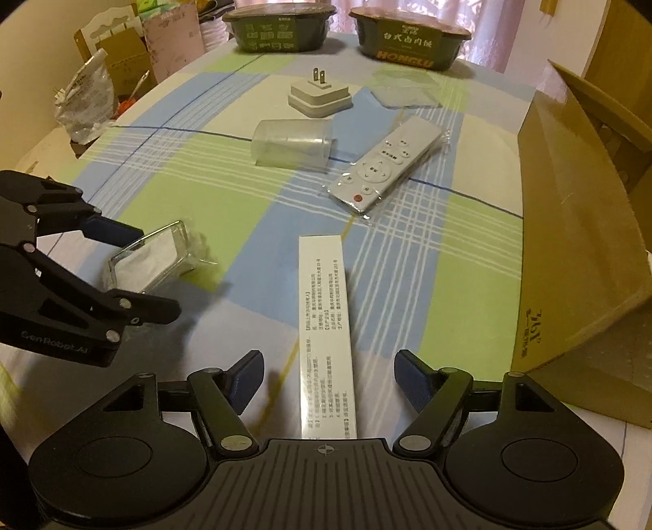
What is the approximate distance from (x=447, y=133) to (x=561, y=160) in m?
0.164

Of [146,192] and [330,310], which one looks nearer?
[330,310]

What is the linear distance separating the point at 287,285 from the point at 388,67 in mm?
421

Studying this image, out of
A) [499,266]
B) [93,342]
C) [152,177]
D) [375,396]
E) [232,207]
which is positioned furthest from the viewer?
[152,177]

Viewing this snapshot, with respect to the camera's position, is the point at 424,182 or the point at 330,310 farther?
the point at 424,182

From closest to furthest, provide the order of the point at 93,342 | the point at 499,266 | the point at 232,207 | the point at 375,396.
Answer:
the point at 93,342 → the point at 375,396 → the point at 499,266 → the point at 232,207

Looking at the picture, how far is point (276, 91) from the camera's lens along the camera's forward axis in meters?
0.352

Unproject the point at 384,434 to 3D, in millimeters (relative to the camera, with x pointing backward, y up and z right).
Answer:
(-162, -90, 35)

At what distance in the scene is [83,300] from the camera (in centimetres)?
11.1

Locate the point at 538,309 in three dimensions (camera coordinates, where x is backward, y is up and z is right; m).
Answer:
(-0.165, -0.018, 0.141)

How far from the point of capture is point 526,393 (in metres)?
0.072

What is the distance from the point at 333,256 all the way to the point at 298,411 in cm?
9.3

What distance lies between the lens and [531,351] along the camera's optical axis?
15.6 centimetres

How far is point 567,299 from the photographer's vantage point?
0.131 m

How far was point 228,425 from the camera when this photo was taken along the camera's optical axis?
0.063m

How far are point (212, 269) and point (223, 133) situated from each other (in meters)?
0.186

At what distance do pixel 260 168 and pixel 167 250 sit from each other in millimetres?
135

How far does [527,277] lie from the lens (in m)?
0.200

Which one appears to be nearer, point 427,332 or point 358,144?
point 427,332

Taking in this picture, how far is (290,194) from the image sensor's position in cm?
25.6

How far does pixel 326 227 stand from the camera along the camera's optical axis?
23.7 cm

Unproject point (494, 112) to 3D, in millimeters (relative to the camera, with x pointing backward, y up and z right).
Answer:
(-346, 249, 249)

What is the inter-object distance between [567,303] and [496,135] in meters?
0.286
